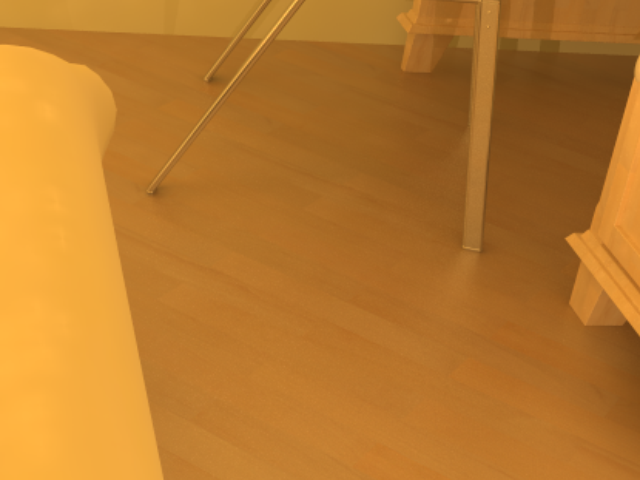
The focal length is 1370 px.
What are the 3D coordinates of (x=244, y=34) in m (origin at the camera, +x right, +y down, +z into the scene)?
(-0.14, -0.39, 2.58)

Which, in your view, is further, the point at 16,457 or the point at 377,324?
the point at 377,324

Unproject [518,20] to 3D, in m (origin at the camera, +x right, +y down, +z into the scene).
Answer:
(0.40, -0.44, 2.81)

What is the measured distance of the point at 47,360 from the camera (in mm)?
1029

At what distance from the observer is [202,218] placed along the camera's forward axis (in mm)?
2152

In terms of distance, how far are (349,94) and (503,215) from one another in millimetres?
499

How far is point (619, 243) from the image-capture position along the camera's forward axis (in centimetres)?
193

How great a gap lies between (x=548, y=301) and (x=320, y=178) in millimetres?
469

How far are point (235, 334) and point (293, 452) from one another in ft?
0.85

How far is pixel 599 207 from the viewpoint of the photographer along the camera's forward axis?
78.8 inches

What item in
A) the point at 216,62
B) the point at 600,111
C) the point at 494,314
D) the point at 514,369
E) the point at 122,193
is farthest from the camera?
the point at 600,111

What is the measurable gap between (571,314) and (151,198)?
68 cm

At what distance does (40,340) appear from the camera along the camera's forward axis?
1.05m

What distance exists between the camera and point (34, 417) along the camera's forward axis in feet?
3.17

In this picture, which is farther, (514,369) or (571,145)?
(571,145)

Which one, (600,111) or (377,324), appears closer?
(377,324)

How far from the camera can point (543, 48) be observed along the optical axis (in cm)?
305

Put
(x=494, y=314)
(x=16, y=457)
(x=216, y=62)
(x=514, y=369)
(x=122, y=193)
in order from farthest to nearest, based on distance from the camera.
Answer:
(x=216, y=62) → (x=122, y=193) → (x=494, y=314) → (x=514, y=369) → (x=16, y=457)

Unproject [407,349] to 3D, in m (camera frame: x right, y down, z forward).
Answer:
(0.12, 0.15, 1.91)

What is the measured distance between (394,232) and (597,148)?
0.60m

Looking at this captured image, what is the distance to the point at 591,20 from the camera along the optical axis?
2.85 meters

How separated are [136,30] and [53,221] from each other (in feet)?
5.38

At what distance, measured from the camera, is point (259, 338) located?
1.88 m
